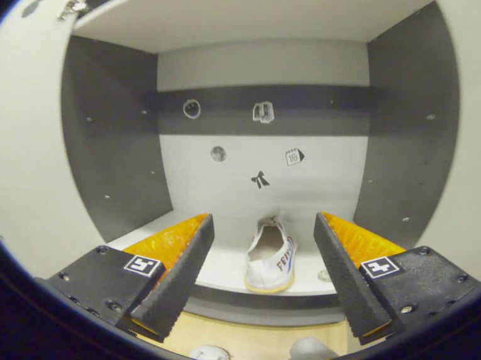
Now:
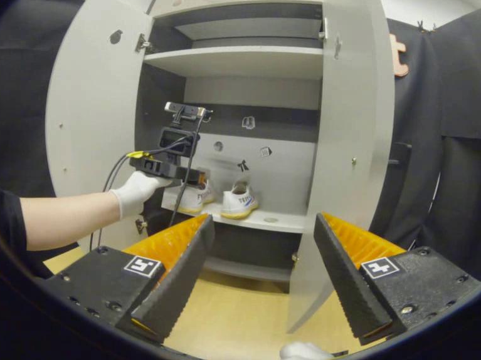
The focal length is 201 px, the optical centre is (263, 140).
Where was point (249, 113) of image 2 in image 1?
[263, 97]
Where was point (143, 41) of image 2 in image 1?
[74, 3]
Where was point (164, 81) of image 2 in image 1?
[118, 62]
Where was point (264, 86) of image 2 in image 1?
[282, 53]
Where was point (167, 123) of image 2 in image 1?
[129, 126]
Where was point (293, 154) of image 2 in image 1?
[338, 156]
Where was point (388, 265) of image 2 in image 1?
on the gripper
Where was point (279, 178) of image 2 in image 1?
[318, 193]
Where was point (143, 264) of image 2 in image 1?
on the gripper
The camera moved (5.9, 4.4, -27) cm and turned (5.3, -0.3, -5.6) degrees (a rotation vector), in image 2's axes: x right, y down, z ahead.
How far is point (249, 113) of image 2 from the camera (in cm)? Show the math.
In image 1: (263, 97)
Lens distortion: too large to triangulate
Depth by eye: about 69.9 cm
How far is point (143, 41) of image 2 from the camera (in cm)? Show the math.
In image 1: (74, 3)
Lens distortion: too large to triangulate
Depth by eye: about 41.1 cm
